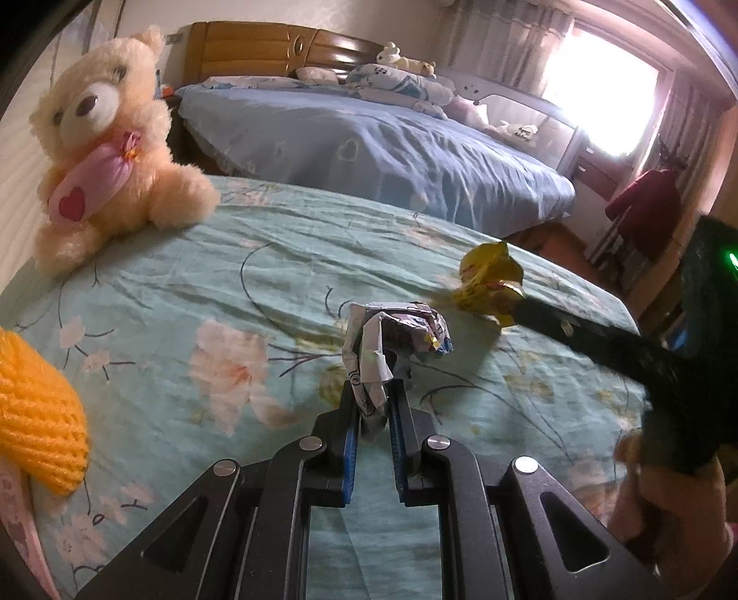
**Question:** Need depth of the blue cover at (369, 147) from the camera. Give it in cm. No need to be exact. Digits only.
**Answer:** 36

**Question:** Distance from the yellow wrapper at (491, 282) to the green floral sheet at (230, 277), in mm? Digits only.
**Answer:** 190

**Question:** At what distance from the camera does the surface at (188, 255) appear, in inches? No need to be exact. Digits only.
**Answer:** 8

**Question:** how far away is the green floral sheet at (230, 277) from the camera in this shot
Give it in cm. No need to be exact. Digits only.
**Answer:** 20

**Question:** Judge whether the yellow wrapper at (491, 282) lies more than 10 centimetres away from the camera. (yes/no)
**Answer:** Yes.

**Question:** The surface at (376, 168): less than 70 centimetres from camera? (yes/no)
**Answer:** Yes.

